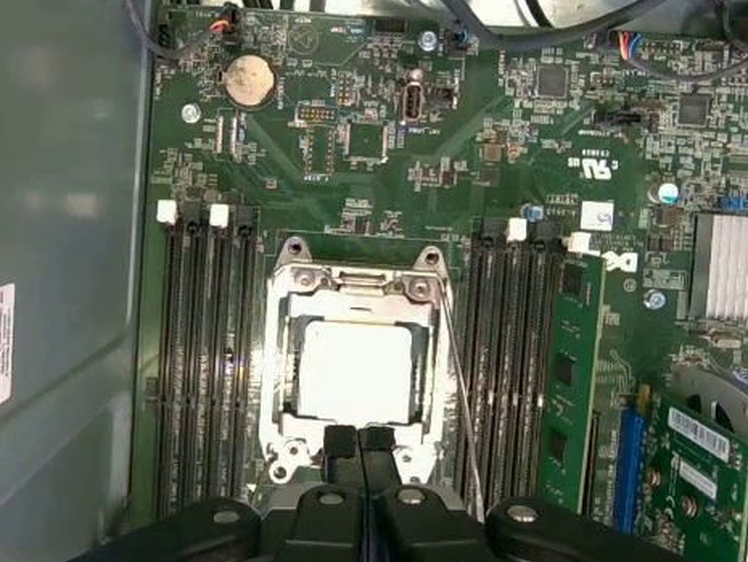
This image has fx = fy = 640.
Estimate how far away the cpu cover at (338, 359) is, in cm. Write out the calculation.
Physical size ≈ 7.9 cm
Endpoints: (263, 359), (456, 359)
Apparent size = 456 - 263 = 193 px
Distance from the camera = focal length × physical size / apparent size = 640 × 7.9 / 193 = 26.2 cm
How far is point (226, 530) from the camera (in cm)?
10.2
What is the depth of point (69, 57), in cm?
18.6
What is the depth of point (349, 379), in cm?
25.5
